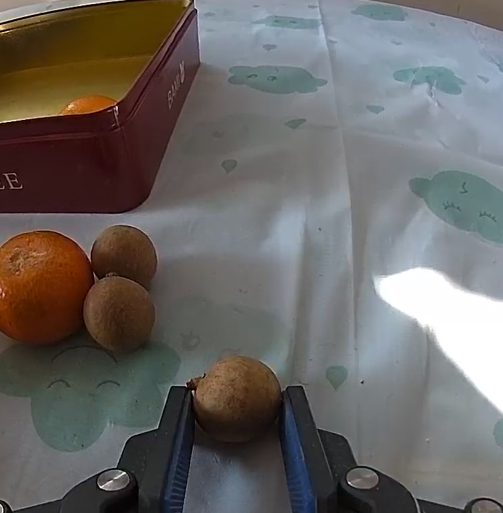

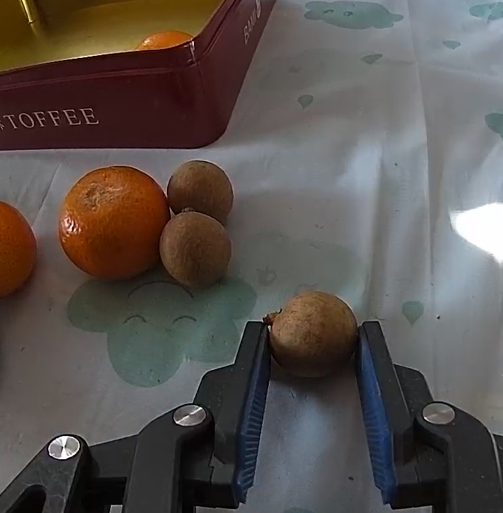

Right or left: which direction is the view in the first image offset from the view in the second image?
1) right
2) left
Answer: 1) right
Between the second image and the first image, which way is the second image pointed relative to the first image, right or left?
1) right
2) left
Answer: 2) left
